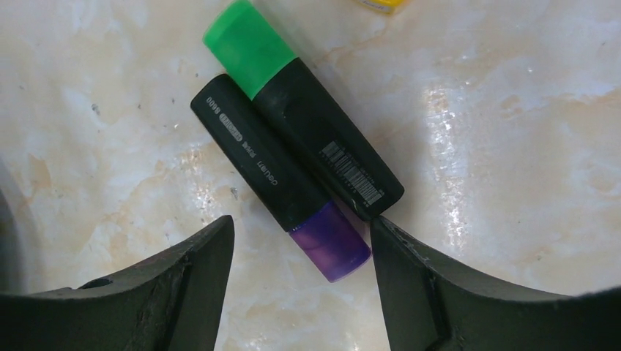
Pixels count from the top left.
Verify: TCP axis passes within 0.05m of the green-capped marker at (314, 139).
Yes.
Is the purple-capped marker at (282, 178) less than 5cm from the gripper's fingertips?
Yes.
